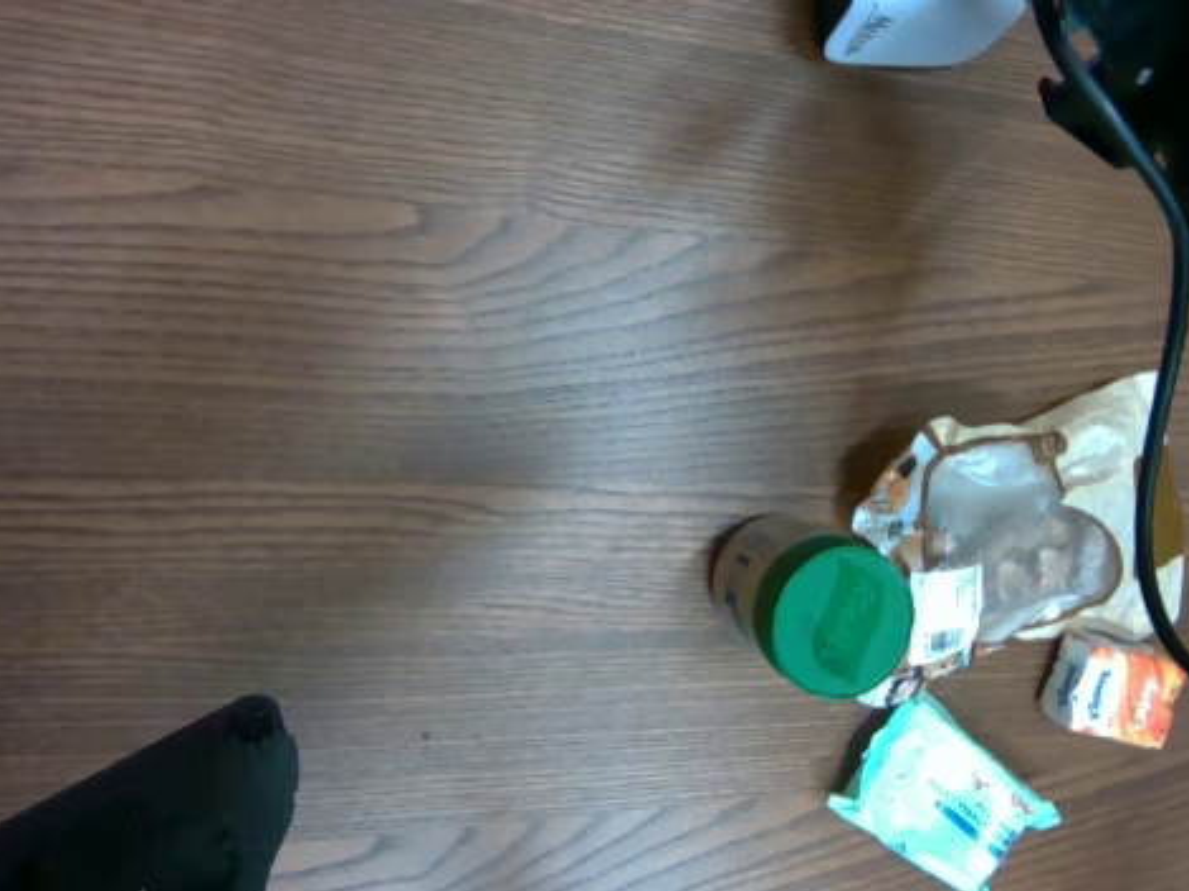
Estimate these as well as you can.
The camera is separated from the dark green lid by 33.8 cm.
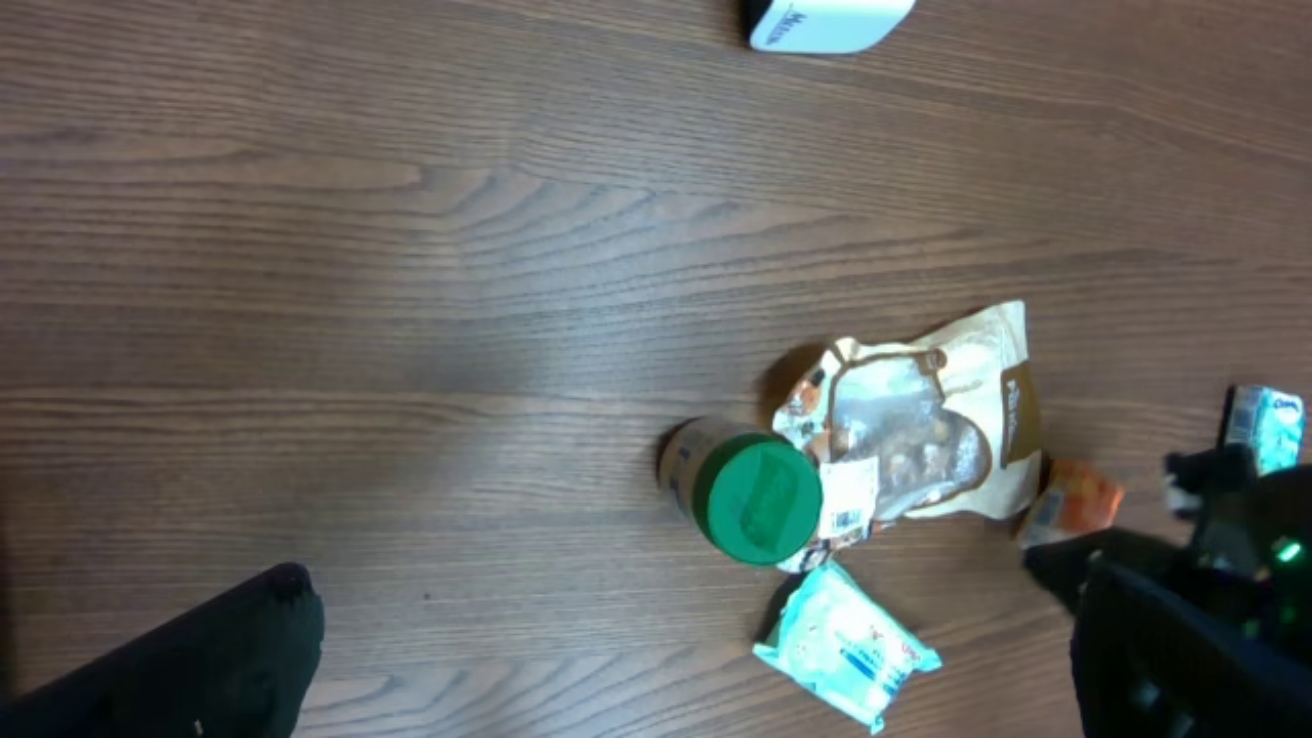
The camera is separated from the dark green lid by 33.8 cm.
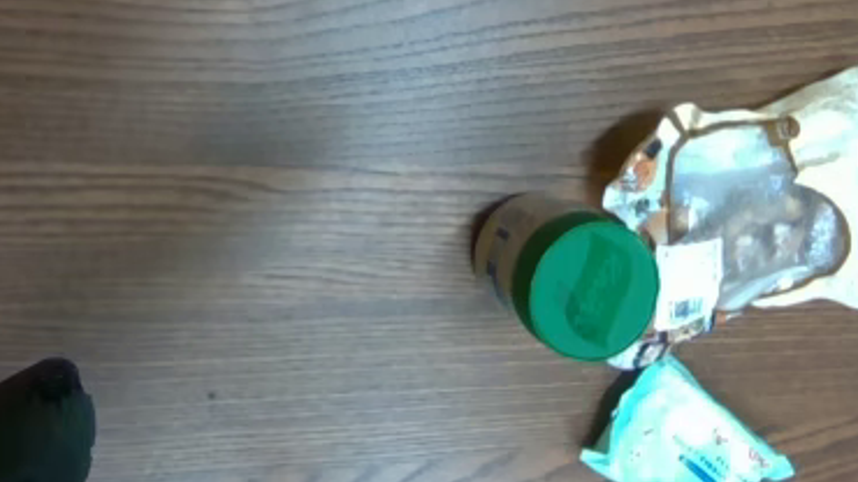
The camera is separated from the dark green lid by 33.8 cm.
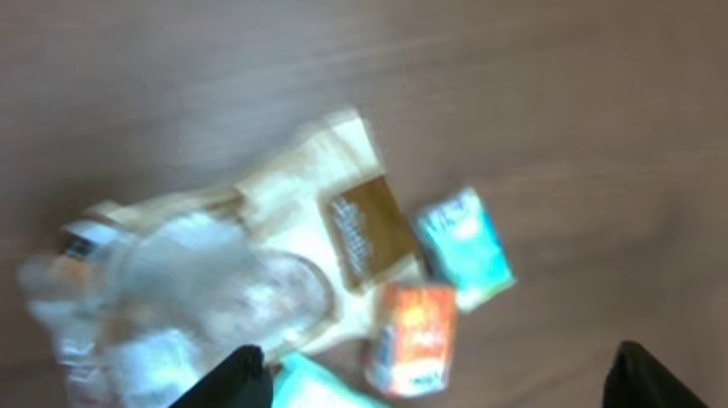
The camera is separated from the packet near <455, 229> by 39.0 cm.
